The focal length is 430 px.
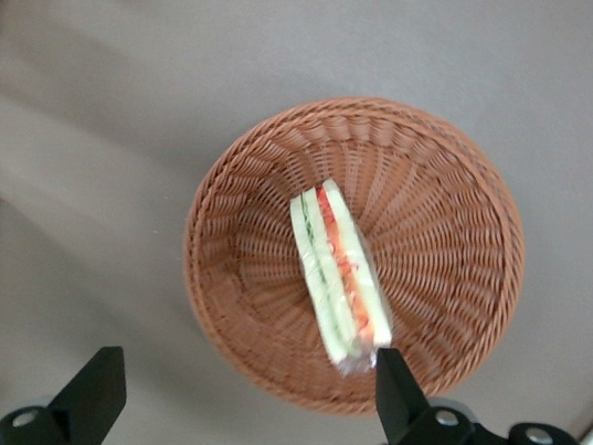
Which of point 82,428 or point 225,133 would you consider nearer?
point 82,428

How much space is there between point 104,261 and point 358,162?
28.9 centimetres

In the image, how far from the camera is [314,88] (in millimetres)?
396

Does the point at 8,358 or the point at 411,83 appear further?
the point at 8,358

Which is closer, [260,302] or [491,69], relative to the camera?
[491,69]

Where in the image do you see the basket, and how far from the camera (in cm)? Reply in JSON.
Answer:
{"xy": [229, 310], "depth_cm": 41.8}

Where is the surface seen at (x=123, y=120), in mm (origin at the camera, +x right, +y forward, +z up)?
(-172, 418, 101)

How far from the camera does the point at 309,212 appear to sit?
37.1 centimetres

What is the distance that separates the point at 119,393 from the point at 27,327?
0.430m

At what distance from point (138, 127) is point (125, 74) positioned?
0.168 ft

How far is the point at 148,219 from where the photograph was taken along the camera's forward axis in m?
0.441

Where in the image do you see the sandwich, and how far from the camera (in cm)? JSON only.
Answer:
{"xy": [339, 277], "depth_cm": 33.4}

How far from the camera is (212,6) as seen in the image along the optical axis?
1.266 ft

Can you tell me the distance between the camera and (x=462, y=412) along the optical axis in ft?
0.354

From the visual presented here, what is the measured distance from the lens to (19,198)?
0.448 meters

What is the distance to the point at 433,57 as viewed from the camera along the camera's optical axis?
1.251ft

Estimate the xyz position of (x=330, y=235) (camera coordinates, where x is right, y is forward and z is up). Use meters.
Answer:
(0.028, 0.352, -0.011)

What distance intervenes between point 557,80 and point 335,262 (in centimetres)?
25.5

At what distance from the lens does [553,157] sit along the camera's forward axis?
39.3cm
